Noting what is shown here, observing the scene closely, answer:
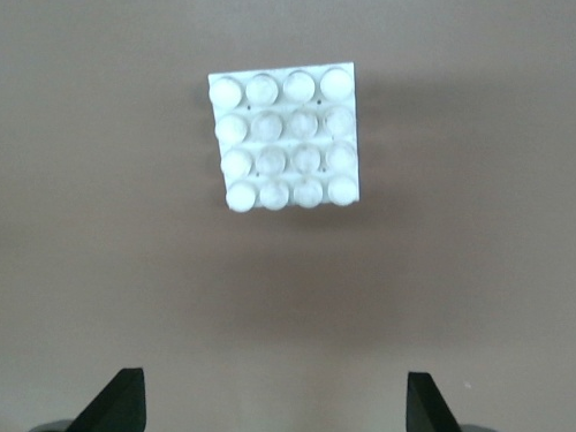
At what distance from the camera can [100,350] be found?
1.746ft

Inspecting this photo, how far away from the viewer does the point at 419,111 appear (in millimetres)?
398

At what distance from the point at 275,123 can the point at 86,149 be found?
18.7 centimetres

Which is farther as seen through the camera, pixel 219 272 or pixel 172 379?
pixel 172 379

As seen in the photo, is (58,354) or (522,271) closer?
(522,271)

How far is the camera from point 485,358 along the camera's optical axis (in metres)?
0.497

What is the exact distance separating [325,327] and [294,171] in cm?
19.0

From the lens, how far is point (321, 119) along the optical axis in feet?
1.295

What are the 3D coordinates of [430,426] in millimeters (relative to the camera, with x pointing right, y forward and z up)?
(38, 116, -56)

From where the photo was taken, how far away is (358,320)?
0.489m

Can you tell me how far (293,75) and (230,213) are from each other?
0.152 m

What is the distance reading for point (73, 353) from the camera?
537 millimetres

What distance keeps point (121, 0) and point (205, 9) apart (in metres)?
0.071

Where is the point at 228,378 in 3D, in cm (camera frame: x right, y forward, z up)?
(-7.0, 53.5, -19.4)

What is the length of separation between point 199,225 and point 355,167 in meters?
0.169

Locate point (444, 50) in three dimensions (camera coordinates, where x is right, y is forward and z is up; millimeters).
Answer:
(134, 376, 142)

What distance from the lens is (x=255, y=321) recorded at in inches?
19.68

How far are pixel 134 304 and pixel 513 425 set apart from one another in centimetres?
47.9

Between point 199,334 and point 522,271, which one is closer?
point 522,271

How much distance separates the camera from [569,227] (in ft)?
1.404

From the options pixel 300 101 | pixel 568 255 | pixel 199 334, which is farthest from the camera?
pixel 199 334

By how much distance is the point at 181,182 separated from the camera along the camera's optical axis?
17.45 inches

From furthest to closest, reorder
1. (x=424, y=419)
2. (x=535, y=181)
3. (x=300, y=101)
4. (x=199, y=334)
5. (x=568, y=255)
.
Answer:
(x=199, y=334) → (x=568, y=255) → (x=535, y=181) → (x=300, y=101) → (x=424, y=419)
